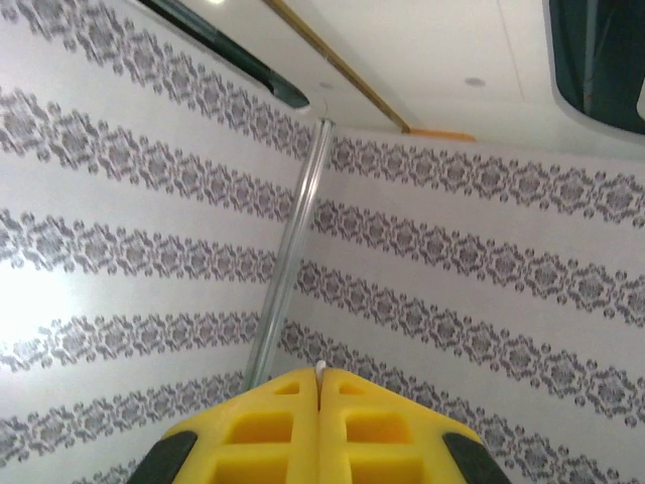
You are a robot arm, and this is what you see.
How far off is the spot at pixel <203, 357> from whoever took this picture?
75.9 centimetres
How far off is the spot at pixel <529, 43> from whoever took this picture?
216.7 centimetres
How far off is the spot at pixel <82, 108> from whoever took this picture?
48.7 centimetres
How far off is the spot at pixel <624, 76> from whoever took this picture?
244.4 centimetres
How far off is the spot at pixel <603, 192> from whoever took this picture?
57.3 centimetres
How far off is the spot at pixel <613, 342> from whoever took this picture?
55.4 centimetres
